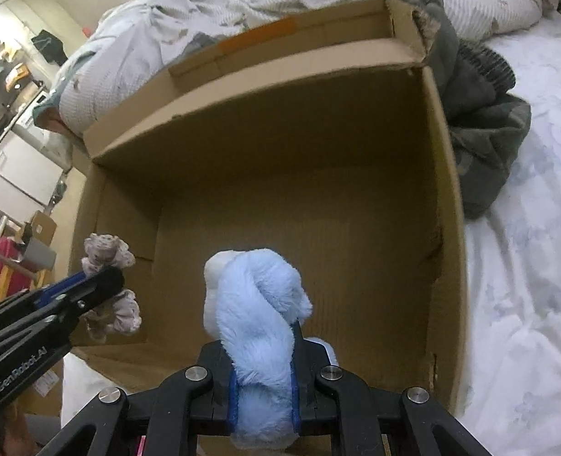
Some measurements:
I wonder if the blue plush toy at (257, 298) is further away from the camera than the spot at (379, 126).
Nope.
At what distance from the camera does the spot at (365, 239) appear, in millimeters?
201
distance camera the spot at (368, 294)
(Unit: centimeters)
18.9
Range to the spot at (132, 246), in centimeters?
26.2
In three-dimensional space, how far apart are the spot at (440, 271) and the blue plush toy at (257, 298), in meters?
0.105
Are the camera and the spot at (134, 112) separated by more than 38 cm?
Nope.
